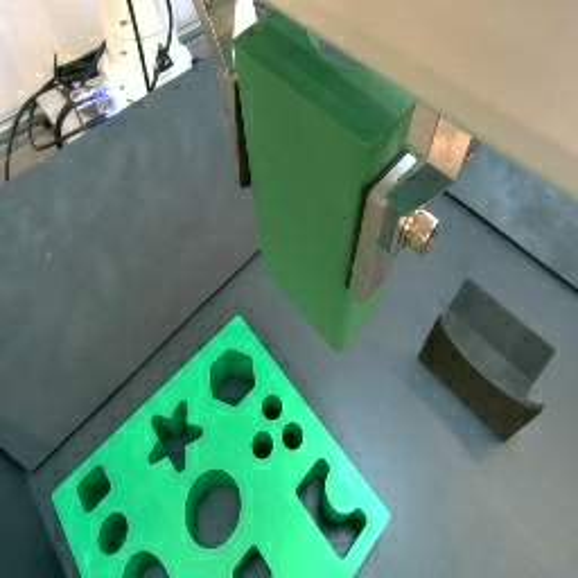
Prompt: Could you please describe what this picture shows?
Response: A gripper holds a green block above a dark grey surface, where a bright green board with variously shaped holes and a dark piece with a curved cutout are lying.

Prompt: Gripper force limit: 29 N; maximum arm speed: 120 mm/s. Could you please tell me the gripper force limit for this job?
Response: The gripper force limit is 29 N.

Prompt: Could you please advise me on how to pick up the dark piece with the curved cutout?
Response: Please grip it gently across its flat sides, avoiding the thin edges by the curve.

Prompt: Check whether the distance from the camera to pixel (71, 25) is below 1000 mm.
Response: yep

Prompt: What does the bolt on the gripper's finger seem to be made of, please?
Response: Shiny metal, possibly steel.

